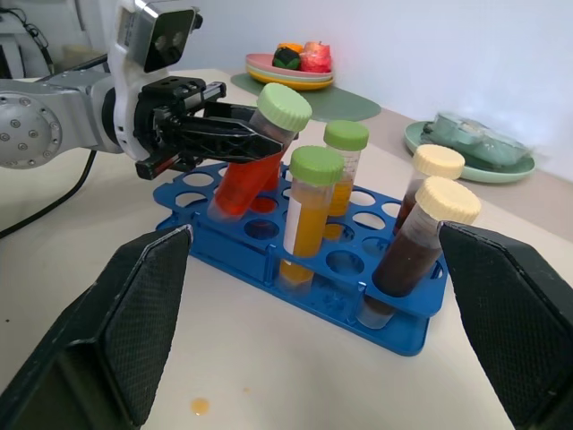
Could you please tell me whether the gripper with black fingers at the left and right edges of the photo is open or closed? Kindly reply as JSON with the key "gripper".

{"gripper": "open"}

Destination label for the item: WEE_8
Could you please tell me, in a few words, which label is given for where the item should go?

WEE_8

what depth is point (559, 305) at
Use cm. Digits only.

6.0

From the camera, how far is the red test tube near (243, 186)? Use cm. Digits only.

26.9

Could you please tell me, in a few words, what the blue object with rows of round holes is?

A rack

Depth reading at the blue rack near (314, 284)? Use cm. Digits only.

28.2

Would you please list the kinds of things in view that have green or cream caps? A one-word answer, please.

Tubes

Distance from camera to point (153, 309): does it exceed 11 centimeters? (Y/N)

N

